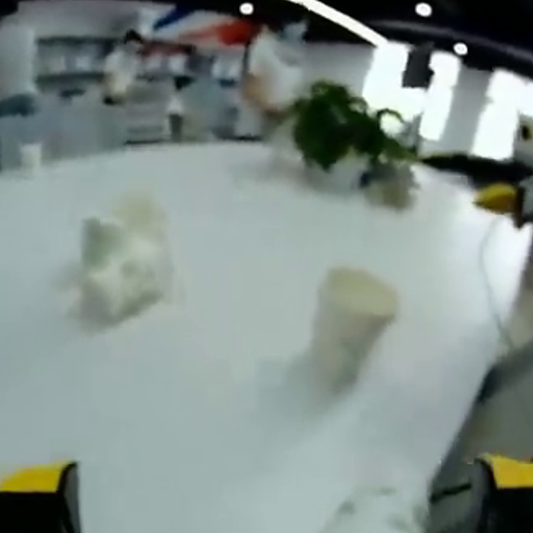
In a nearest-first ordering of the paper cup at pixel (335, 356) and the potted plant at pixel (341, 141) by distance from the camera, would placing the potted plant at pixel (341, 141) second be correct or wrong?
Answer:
correct
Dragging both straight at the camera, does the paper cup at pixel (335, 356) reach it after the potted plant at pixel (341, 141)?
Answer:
no
